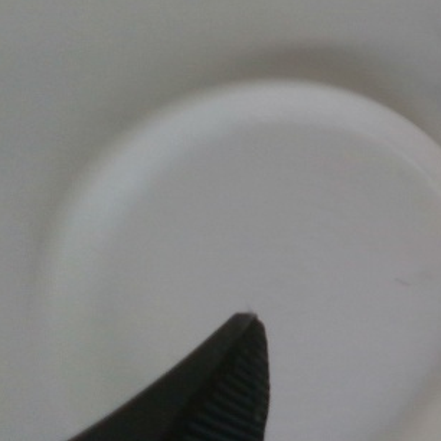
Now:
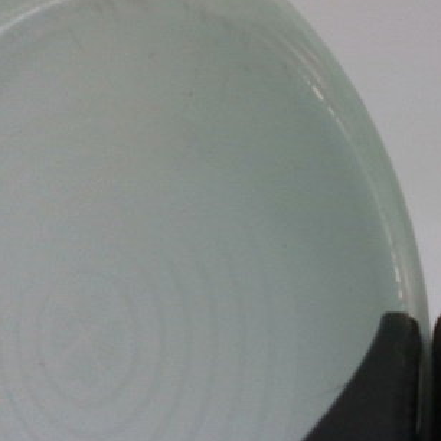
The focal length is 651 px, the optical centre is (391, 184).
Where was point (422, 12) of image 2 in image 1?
out of view
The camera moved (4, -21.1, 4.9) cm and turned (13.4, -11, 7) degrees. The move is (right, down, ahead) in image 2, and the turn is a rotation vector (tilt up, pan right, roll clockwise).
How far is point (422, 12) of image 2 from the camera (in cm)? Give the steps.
Match in image 1: out of view, so can't triangulate
Depth by eye ~ 31.2 cm
